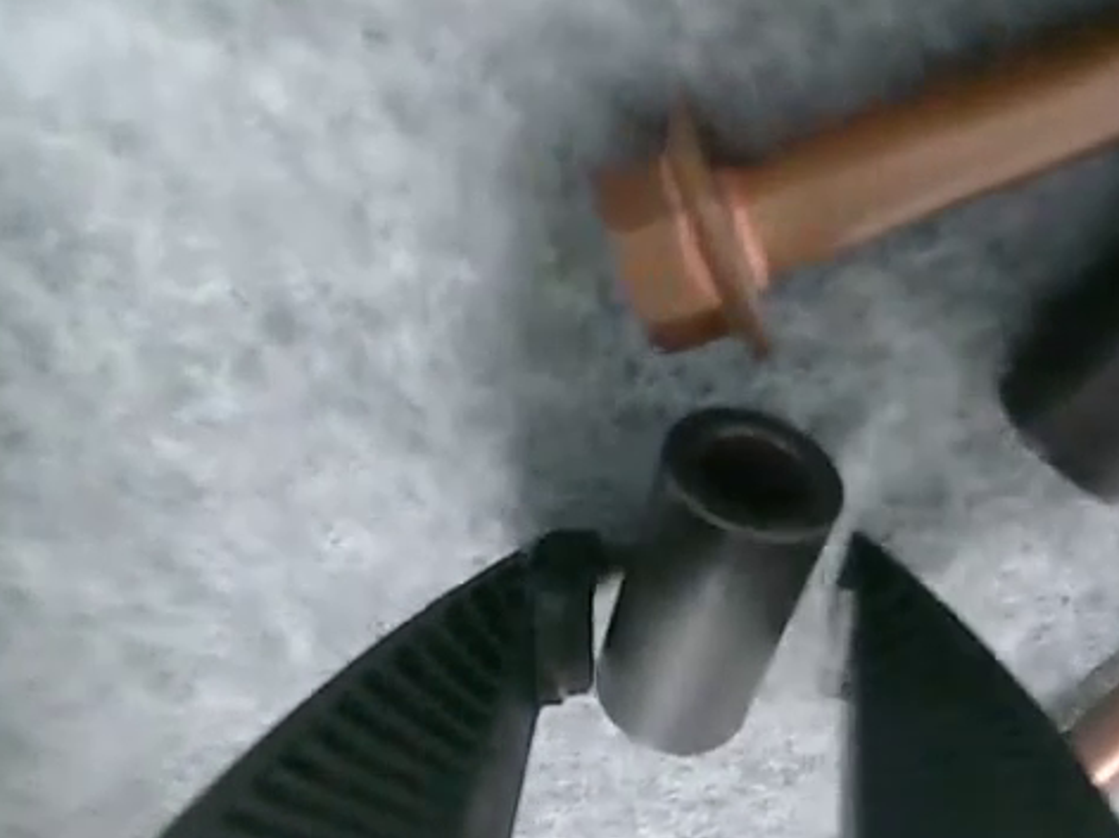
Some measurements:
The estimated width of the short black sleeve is 0.7 in.
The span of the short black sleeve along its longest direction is 1.5 in.
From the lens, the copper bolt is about 3.2 in away.
